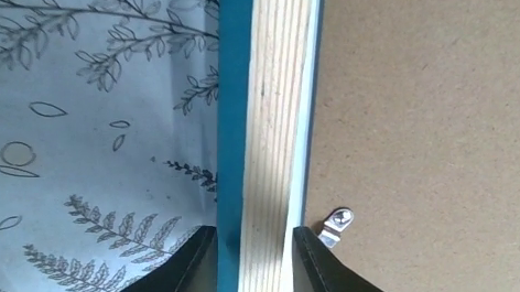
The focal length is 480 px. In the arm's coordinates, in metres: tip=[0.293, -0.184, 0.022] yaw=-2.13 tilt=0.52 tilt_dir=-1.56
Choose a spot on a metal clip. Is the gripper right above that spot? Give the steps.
Metal clip: at (340, 218)
Where the gripper would land: (253, 226)
Gap right in the image ≈ 0.040 m
Gap up in the image ≈ -0.016 m
Image right, in the arm's axes = (cos(yaw), sin(yaw)) = (cos(-2.13), sin(-2.13)) = (-0.531, -0.848)
Image up, in the arm's axes = (-sin(yaw), cos(yaw)) = (0.848, -0.531)
Move = gap right · image right + gap up · image up = 0.040 · (-0.531, -0.848) + (-0.016) · (0.848, -0.531) = (-0.035, -0.025) m
Goal = tip + move = (0.293, -0.184) + (-0.035, -0.025) = (0.258, -0.209) m
Length of the move = √((-0.035)² + (-0.025)²) = 0.043 m
Lined up (within 0.02 m)? 0.043 ≥ 0.02, so no
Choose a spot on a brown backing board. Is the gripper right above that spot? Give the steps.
Brown backing board: at (519, 152)
Where the gripper would land: (253, 226)
Gap right in the image ≈ 0.128 m
Gap up in the image ≈ -0.008 m (measured parallel to the ground, though from here the point appears above the landing spot)
Image right, in the arm's axes = (cos(yaw), sin(yaw)) = (cos(-2.13), sin(-2.13)) = (-0.531, -0.848)
Image up, in the arm's axes = (-sin(yaw), cos(yaw)) = (0.848, -0.531)
Move = gap right · image right + gap up · image up = 0.128 · (-0.531, -0.848) + (-0.008) · (0.848, -0.531) = (-0.075, -0.104) m
Goal = tip + move = (0.293, -0.184) + (-0.075, -0.104) = (0.218, -0.288) m
Length of the move = √((-0.075)² + (-0.104)²) = 0.128 m
Lined up (within 0.02 m)? 0.128 ≥ 0.02, so no
